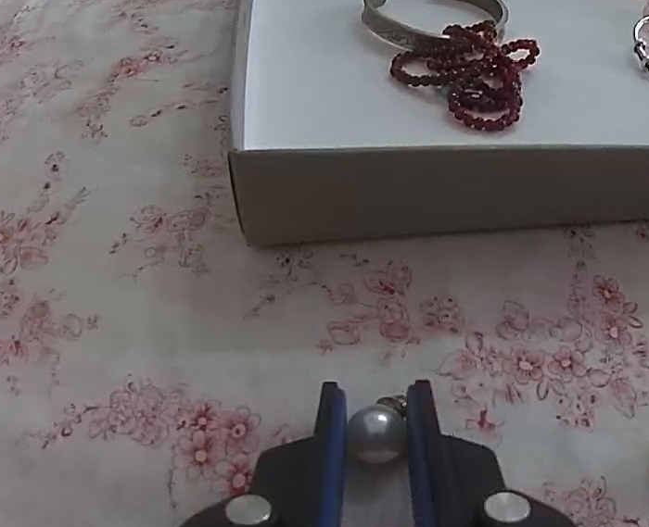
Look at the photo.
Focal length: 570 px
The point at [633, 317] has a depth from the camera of 14.3 cm.
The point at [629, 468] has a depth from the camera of 11.6 cm.
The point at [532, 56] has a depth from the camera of 21.3 cm.
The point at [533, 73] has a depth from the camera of 21.6 cm.
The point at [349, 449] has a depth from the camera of 12.2 cm.
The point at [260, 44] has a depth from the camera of 22.6 cm.
